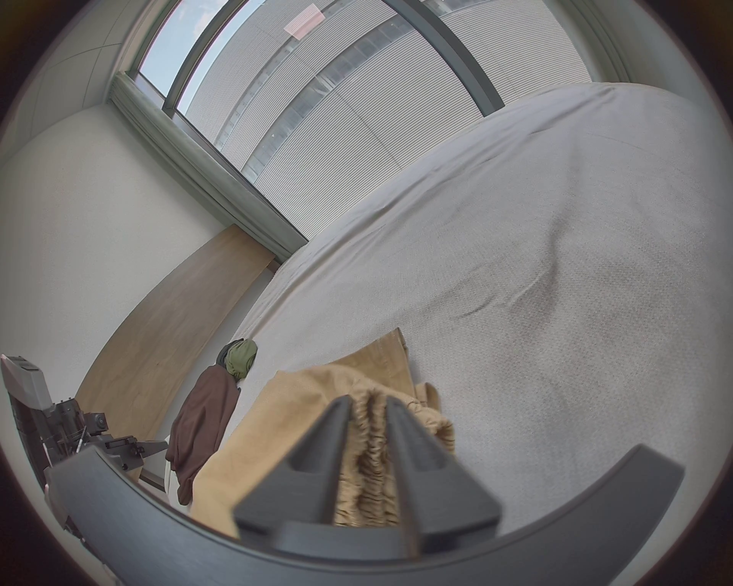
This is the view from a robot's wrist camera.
Operator: distance camera the point at (502, 389)
I need it in cm.
Robot: 8.7 cm
Operator: distance camera the point at (322, 302)
I need it in cm.
Robot: 34.7 cm
Operator: distance camera the point at (208, 357)
I need it in cm.
Robot: 79.1 cm
Operator: distance camera the point at (514, 161)
I need it in cm.
Robot: 22.1 cm
Operator: distance camera the point at (467, 129)
I need it in cm.
Robot: 63.9 cm
Operator: distance camera the point at (213, 327)
I need it in cm.
Robot: 85.3 cm
